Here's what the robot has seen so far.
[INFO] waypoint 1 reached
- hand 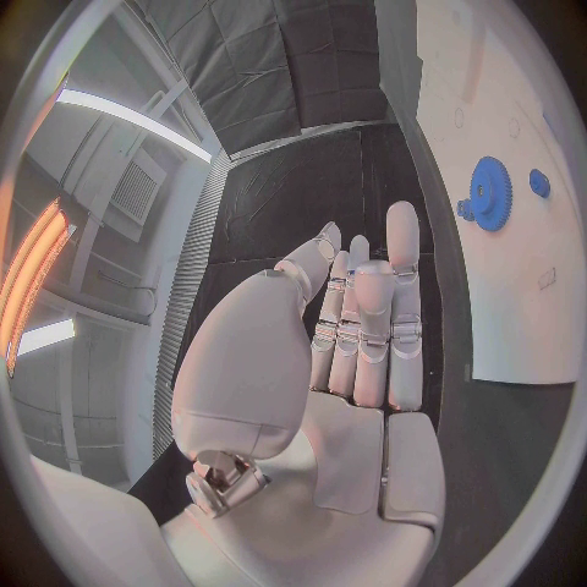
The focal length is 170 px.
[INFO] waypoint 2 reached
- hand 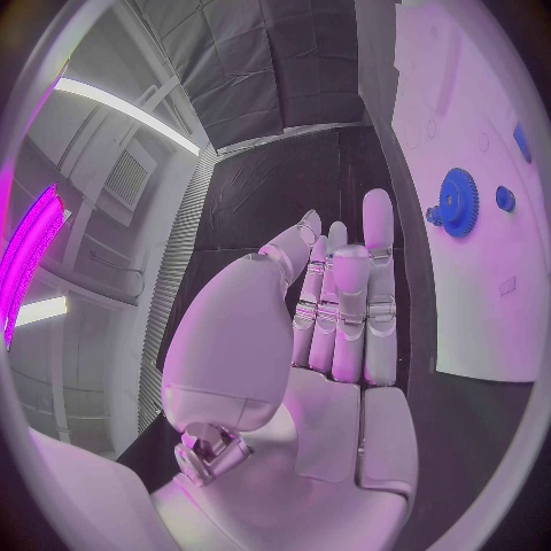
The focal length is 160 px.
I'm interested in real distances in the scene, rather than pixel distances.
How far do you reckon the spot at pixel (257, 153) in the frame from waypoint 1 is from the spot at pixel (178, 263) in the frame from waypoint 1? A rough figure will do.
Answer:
1043 mm
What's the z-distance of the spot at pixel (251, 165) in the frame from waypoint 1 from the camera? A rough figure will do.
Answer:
1182 mm
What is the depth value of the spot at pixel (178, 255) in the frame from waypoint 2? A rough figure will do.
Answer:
1148 mm
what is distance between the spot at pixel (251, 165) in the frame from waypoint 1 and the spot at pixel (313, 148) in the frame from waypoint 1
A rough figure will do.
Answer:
538 mm
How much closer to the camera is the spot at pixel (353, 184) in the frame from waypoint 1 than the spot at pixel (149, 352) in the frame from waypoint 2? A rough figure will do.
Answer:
187 mm
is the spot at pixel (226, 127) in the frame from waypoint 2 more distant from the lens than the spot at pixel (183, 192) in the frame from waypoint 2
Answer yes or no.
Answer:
No
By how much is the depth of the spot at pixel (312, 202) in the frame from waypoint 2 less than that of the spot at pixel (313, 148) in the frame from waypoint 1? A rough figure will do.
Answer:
142 mm
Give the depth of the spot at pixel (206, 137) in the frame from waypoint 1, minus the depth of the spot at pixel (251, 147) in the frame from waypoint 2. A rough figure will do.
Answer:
788 mm
